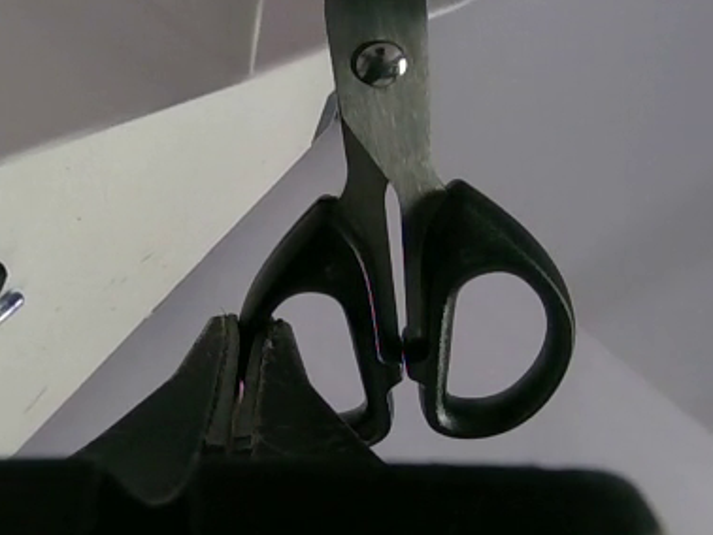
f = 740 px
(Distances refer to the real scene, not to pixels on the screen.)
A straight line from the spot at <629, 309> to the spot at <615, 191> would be 17 centimetres long.
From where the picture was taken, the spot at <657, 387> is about 87 centimetres away.
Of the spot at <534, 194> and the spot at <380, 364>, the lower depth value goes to the spot at <380, 364>.
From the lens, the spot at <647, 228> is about 69 centimetres away.
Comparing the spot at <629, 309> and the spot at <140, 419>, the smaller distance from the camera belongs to the spot at <140, 419>.
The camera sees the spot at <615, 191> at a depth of 68 centimetres.
